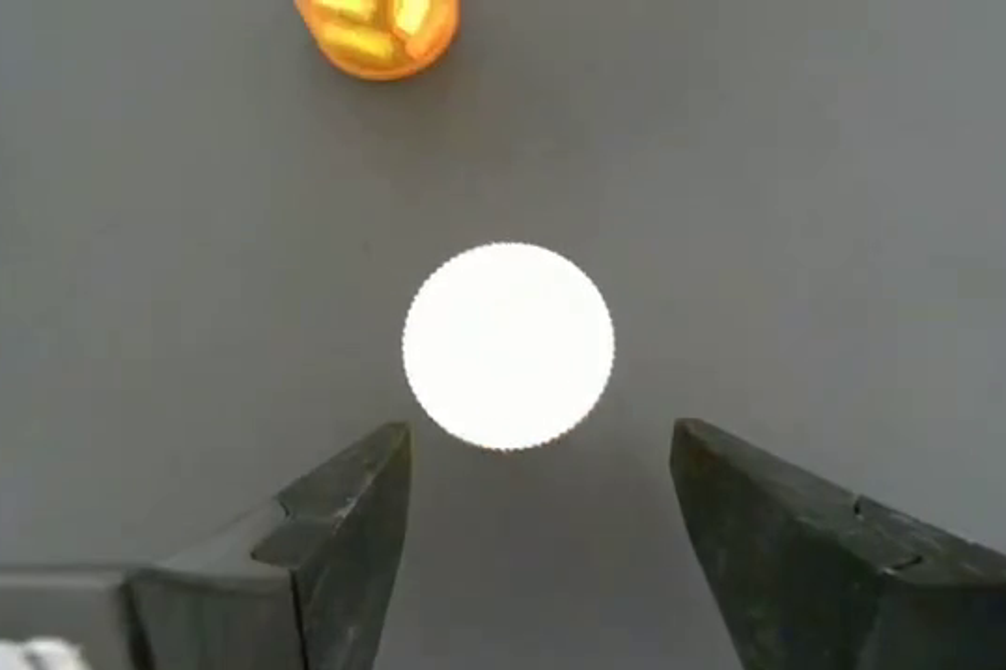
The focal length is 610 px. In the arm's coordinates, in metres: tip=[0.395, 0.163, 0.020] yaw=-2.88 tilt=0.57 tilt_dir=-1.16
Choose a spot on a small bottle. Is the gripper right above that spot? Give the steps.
Small bottle: at (508, 346)
Where the gripper would land: (540, 440)
Error right in the image ≈ -0.003 m
Error up in the image ≈ 0.010 m
Image right, in the arm's axes = (cos(yaw), sin(yaw)) = (cos(-2.88), sin(-2.88)) = (-0.966, -0.259)
Image up, in the arm's axes = (-sin(yaw), cos(yaw)) = (0.259, -0.966)
Move = error right × image right + error up × image up = -0.003 × (-0.966, -0.259) + 0.010 × (0.259, -0.966) = (0.005, -0.009) m
New position = tip + move = (0.395, 0.163) + (0.005, -0.009) = (0.400, 0.154) m
Distance to move = √(0.005² + (-0.009)²) = 0.010 m
Lined up (within 0.02 m)? 0.010 < 0.02, so yes
